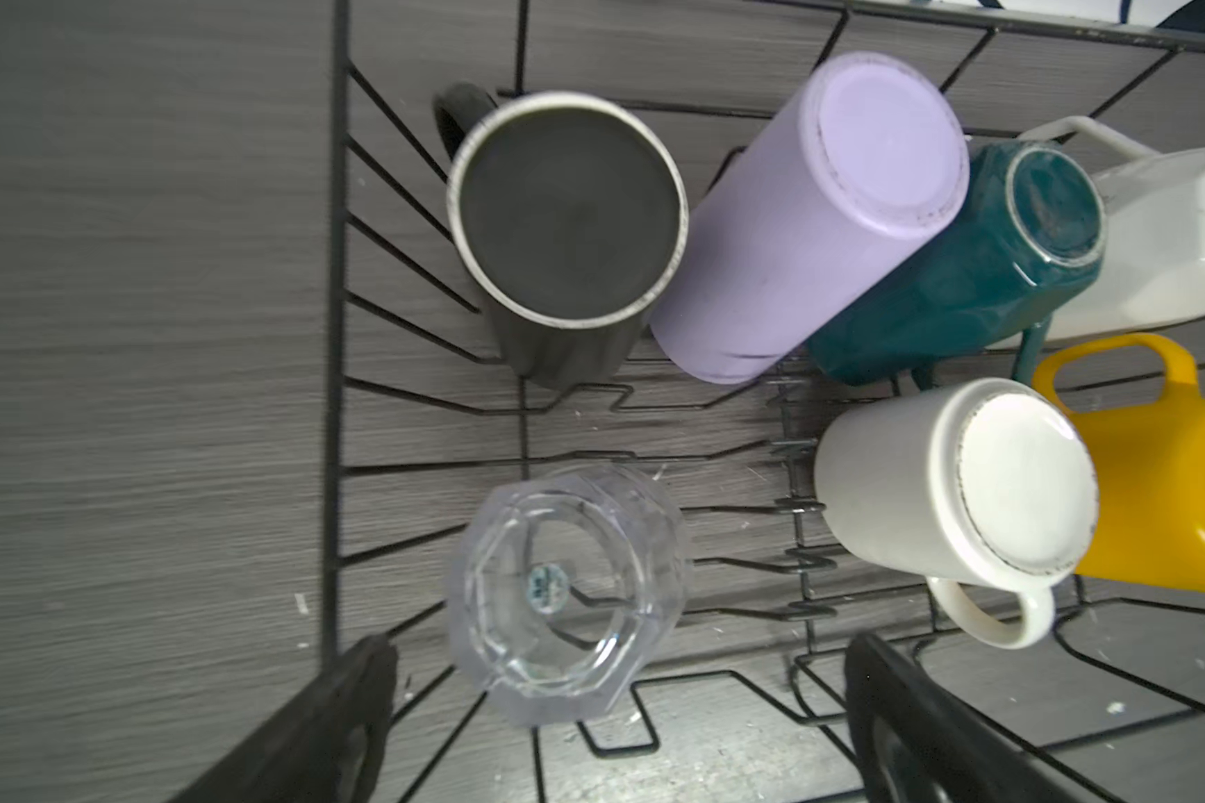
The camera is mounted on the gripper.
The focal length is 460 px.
Query: I'm curious how wide the lilac tumbler is. Use cm. Tell me briefly.
Result: Around 6.3cm, I'd say.
Query: Checking: how far is the white mug at <956, 481> from the looped handle at <1008, 635>, in cm? Tell me briefly.
Result: Around 8.8cm.
Query: Farther one, the black mug at <567, 195> or the lilac tumbler? Tell me briefly.
Result: The black mug is the farther one.
